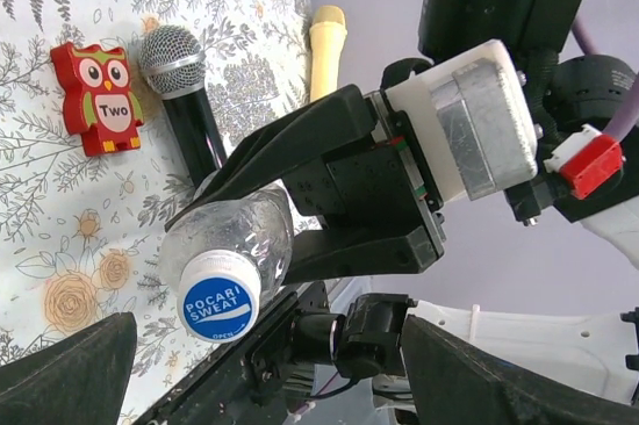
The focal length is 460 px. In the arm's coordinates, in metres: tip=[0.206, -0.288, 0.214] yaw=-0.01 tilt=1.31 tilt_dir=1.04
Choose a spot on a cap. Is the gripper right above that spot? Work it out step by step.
Cap: pixel (221, 283)
Going straight down, the gripper lands at: (203, 325)
Gap right in the picture ≈ 0.000 m
Gap up in the picture ≈ 0.014 m
Picture right, in the arm's axes = (cos(yaw), sin(yaw)) = (cos(-0.01), sin(-0.01)) = (1.000, -0.010)
Picture up, in the arm's axes = (-sin(yaw), cos(yaw)) = (0.010, 1.000)
Move = gap right × picture right + gap up × picture up = 0.000 × (1.000, -0.010) + 0.014 × (0.010, 1.000) = (0.000, 0.014) m
New position = tip + move = (0.206, -0.288) + (0.000, 0.014) = (0.206, -0.274) m
Length of the move = √(0.000² + 0.014²) = 0.014 m
Lined up (within 0.02 m)? 0.014 < 0.02, so yes
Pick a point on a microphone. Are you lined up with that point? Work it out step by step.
Microphone: pixel (172, 57)
Going straight down, the gripper lands at: (203, 325)
Gap right in the picture ≈ 0.102 m (measured in the arm's xy plane; from this camera angle, the point appears left of the landing spot)
Gap up in the picture ≈ 0.191 m
Picture right, in the arm's axes = (cos(yaw), sin(yaw)) = (cos(-0.01), sin(-0.01)) = (1.000, -0.010)
Picture up, in the arm's axes = (-sin(yaw), cos(yaw)) = (0.010, 1.000)
Move = gap right × picture right + gap up × picture up = 0.102 × (1.000, -0.010) + 0.191 × (0.010, 1.000) = (0.104, 0.190) m
New position = tip + move = (0.206, -0.288) + (0.104, 0.190) = (0.310, -0.098) m
Length of the move = √(0.104² + 0.190²) = 0.217 m
Lined up (within 0.02 m)? 0.217 ≥ 0.02, so no
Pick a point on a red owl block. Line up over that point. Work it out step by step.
Red owl block: pixel (102, 110)
Going straight down, the gripper lands at: (203, 325)
Gap right in the picture ≈ 0.067 m (measured in the arm's xy plane; from this camera angle, the point appears left of the landing spot)
Gap up in the picture ≈ 0.142 m
Picture right, in the arm's axes = (cos(yaw), sin(yaw)) = (cos(-0.01), sin(-0.01)) = (1.000, -0.010)
Picture up, in the arm's axes = (-sin(yaw), cos(yaw)) = (0.010, 1.000)
Move = gap right × picture right + gap up × picture up = 0.067 × (1.000, -0.010) + 0.142 × (0.010, 1.000) = (0.068, 0.141) m
New position = tip + move = (0.206, -0.288) + (0.068, 0.141) = (0.274, -0.147) m
Length of the move = √(0.068² + 0.141²) = 0.157 m
Lined up before the move (within 0.02 m)? 0.157 ≥ 0.02, so no
